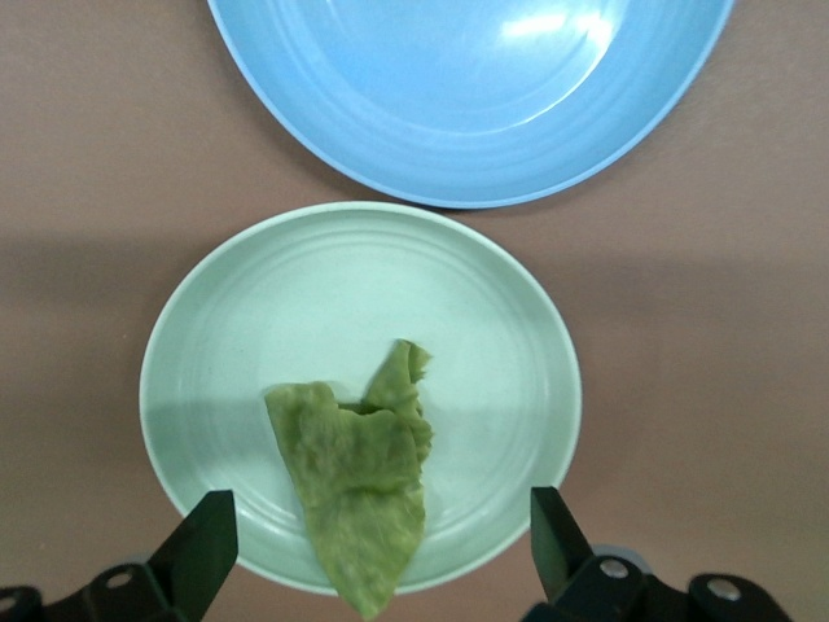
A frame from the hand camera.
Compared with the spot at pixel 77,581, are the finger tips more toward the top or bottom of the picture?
The finger tips are nearer the top of the picture than the spot at pixel 77,581.

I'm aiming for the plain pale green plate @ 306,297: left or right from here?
Going by the photo, left.

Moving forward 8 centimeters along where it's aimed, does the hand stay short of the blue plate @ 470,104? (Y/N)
N

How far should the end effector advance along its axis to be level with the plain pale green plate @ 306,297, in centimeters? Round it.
8 centimeters ahead.

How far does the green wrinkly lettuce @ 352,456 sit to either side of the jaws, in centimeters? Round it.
Just about 2 centimeters to the left.

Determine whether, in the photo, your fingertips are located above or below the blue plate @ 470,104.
The fingertips appear below the blue plate @ 470,104 in the photo.

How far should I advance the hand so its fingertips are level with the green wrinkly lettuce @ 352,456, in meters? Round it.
About 0.07 meters along the axis.

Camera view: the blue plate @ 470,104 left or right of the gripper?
Going by the photo, right.

